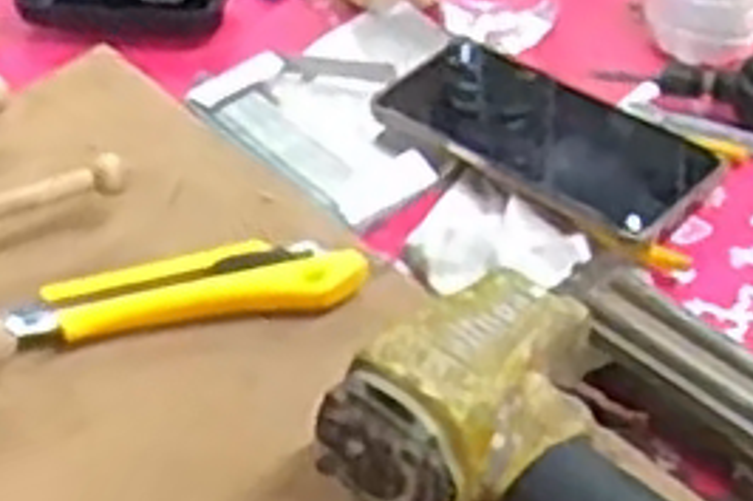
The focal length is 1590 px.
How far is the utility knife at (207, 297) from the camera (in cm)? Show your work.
Edge pixels: (2, 320), (369, 270)
Real size parallel to the image plane ≈ 15.9 cm
Size in pixels = √((369 - 2)² + (320 - 270)²) = 370 px
Depth = focal length · real size / size in pixels = 1590 · 15.9 / 370 = 68.3 cm
